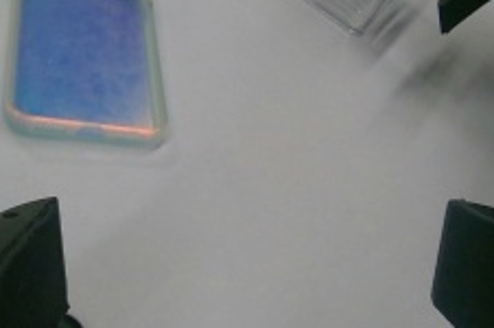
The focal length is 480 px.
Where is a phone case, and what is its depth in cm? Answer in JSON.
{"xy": [84, 90], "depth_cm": 23.0}
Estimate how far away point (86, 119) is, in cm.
22.2
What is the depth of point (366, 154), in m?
0.273
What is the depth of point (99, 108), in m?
0.227
